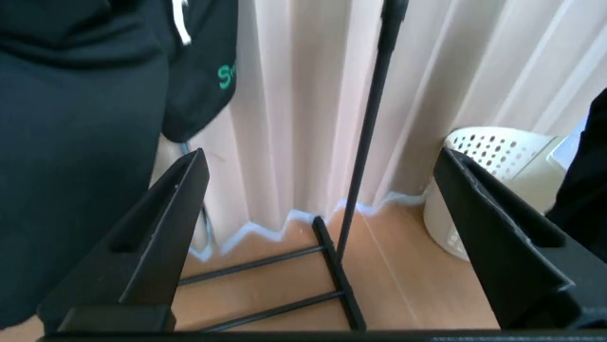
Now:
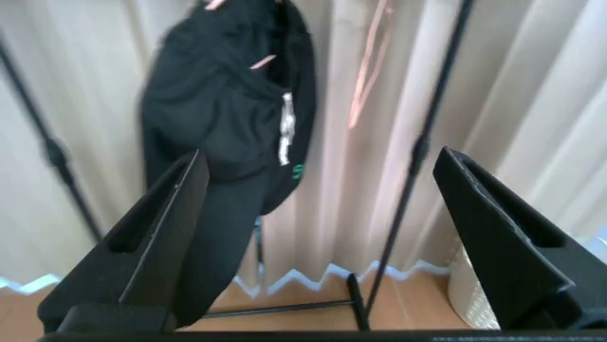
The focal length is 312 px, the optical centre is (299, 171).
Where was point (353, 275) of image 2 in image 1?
[319, 217]
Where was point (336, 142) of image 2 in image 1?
[264, 35]
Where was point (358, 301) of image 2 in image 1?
[329, 246]
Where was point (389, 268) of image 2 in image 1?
[358, 205]
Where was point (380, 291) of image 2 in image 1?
[351, 230]
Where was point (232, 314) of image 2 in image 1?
[181, 283]
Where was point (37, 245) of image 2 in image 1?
out of view
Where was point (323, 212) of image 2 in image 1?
[267, 140]
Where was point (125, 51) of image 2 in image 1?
out of view
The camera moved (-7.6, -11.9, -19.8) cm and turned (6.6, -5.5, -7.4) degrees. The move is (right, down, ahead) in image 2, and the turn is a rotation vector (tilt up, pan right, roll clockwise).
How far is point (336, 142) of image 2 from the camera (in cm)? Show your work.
Match in image 1: (264, 35)
Lens distortion: small
Corrected for the turn = (264, 35) rotated by (-6.6, 5.5, 7.4) degrees = (310, 75)
Disparity in y = 75 - 142 = -67 px
Pixels from centre = 75 - 171 = -96 px
Depth = (focal length * move down - pixels from centre * move ahead) / disparity = (312 * (-11.9) - (-96) * (-19.8)) / (-67) = (-3712.8 - 1900.8) / (-67) = -5613.6 / (-67) = 83.8 cm
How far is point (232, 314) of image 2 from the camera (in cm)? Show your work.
Match in image 1: (181, 283)
Lens distortion: small
Corrected for the turn = (181, 283) rotated by (-6.6, 5.5, 7.4) degrees = (194, 306)
Disparity in x = 194 - 232 = -38 px
Pixels from centre = 194 - 299 = -105 px
Depth = (focal length * move right - pixels from centre * move ahead) / disparity = (312 * (-7.6) - (-105) * (-19.8)) / (-38) = (-2371.2 - 2079) / (-38) = -4450.2 / (-38) = 117.1 cm
